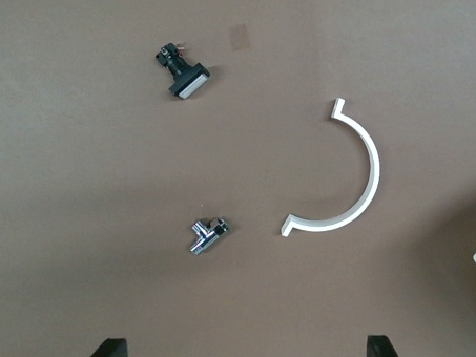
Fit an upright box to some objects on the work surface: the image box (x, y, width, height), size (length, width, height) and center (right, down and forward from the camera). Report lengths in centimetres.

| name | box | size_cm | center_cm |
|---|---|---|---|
| silver metal pipe fitting | [190, 218, 39, 37] | [5.9, 3.6, 1.6] | [-4.4, 7.2, 55.6] |

